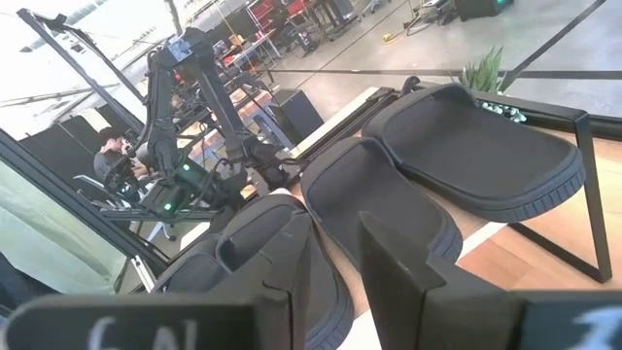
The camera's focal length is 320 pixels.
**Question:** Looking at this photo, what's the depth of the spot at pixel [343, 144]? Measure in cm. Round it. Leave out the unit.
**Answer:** 32

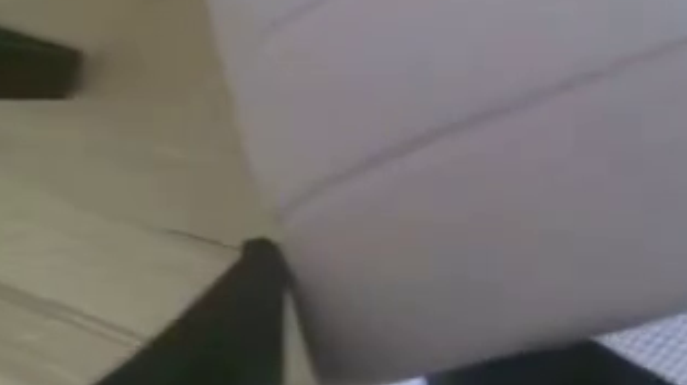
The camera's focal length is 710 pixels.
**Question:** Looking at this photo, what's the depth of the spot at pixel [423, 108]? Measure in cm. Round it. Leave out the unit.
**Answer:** 8

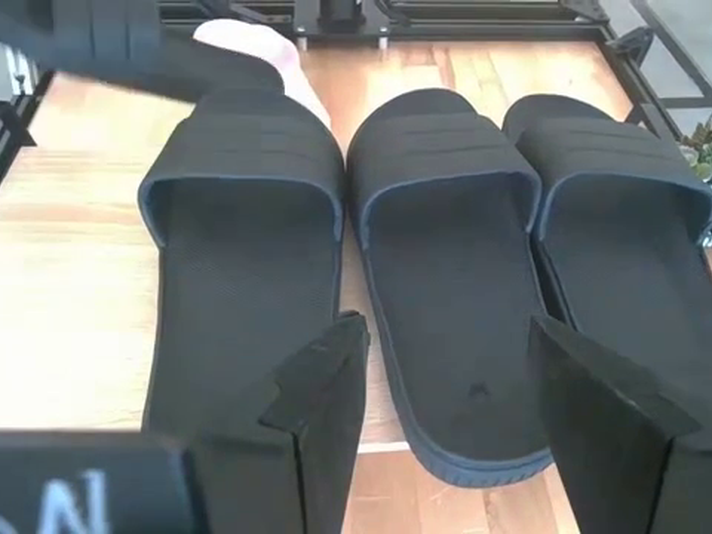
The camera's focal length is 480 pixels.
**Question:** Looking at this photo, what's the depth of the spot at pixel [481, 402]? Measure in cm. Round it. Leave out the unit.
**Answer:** 20

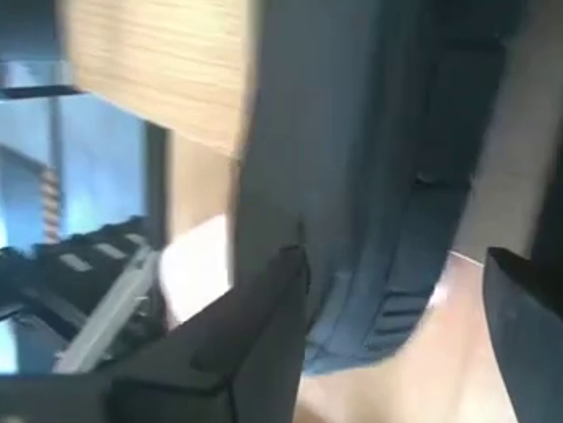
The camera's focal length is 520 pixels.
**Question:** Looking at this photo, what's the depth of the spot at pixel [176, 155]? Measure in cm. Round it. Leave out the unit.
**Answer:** 44

